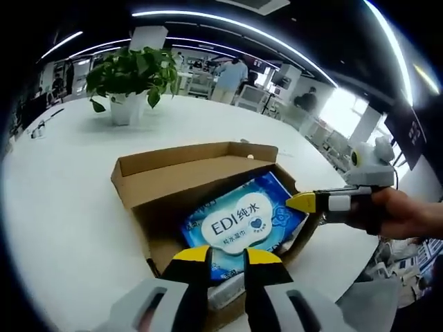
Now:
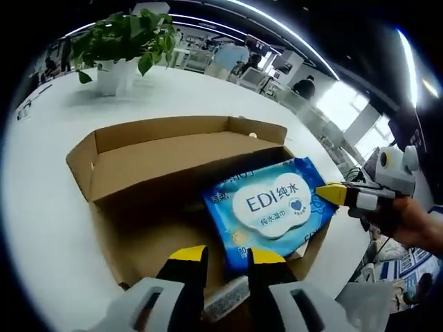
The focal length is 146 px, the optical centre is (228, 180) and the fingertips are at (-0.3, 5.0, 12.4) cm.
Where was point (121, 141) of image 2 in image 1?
[142, 167]
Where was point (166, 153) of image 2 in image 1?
[180, 176]
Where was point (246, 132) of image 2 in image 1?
[244, 154]
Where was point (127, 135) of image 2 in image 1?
[146, 162]
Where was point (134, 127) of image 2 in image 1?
[152, 156]
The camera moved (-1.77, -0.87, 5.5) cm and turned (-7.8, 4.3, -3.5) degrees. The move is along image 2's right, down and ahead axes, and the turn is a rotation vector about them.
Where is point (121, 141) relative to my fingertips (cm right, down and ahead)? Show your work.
Same point in image 1: (142, 167)
Lens distortion: too large to triangulate
Depth by eye ≈ 18.6 cm
Right of the camera ≈ -17.4 cm
Down from the camera ≈ -6.3 cm
Offset = (right, down, depth) - fingertips = (-17.4, -6.3, 18.6) - (-0.3, 5.0, 12.4) = (-17.1, -11.3, 6.2) cm
Between the fingers? no
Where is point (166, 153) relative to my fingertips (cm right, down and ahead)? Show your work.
Same point in image 1: (180, 176)
Lens distortion: small
With the camera's turn undone = (180, 176) rotated by (7.8, -4.3, 3.5) degrees = (168, 152)
Disparity in x = 168 - 166 = 2 px, too small to triangulate
Depth by eye ≈ 16.4 cm
Right of the camera ≈ -7.5 cm
Down from the camera ≈ -3.3 cm
Offset = (right, down, depth) - fingertips = (-7.5, -3.3, 16.4) - (-0.3, 5.0, 12.4) = (-7.2, -8.3, 4.0) cm
Between the fingers? no
